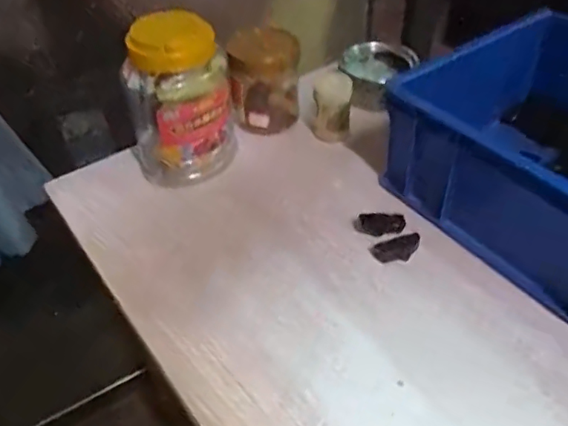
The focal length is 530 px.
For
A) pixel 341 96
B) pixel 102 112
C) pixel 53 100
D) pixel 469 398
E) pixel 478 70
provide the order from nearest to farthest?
pixel 469 398 → pixel 478 70 → pixel 341 96 → pixel 53 100 → pixel 102 112

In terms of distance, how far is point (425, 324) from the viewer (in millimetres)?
466

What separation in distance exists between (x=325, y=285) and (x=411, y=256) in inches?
3.50

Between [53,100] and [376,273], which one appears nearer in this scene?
[376,273]

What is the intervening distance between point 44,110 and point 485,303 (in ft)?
2.935

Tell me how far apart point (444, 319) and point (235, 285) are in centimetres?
19.3

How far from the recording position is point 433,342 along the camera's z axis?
45.3 centimetres

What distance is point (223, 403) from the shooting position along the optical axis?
410mm

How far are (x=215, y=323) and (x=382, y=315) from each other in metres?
0.148

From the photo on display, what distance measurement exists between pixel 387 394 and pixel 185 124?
32.4 centimetres

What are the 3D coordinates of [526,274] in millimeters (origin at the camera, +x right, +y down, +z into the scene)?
(217, 56, 478)

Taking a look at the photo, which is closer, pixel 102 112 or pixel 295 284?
pixel 295 284

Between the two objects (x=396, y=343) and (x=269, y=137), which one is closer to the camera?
(x=396, y=343)

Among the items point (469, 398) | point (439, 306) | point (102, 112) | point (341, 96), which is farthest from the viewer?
point (102, 112)

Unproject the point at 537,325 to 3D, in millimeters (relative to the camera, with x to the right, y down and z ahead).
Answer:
(215, 96, 454)

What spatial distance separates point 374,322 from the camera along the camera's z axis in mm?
473

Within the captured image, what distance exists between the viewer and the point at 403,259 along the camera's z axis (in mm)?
515

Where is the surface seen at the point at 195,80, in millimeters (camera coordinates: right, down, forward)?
(-88, -133, 534)

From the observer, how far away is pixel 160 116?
0.539 m

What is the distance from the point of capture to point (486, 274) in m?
0.499

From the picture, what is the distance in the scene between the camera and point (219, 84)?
1.810ft

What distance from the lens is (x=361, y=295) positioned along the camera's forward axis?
493mm

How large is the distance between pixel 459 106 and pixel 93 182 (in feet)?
1.350
